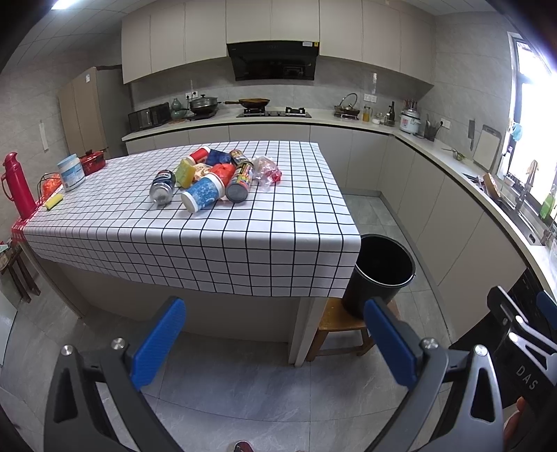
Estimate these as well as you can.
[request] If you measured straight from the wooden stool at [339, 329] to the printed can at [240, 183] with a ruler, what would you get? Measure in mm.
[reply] About 603 millimeters.
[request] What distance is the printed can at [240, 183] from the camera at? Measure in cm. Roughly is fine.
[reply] About 46 centimeters.
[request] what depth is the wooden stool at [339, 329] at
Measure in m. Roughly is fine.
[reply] About 0.69 meters.
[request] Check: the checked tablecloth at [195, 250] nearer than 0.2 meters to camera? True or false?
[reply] False.
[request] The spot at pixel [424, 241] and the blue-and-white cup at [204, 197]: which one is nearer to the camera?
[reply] The blue-and-white cup at [204, 197].
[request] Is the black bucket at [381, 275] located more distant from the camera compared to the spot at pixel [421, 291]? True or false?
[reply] False.
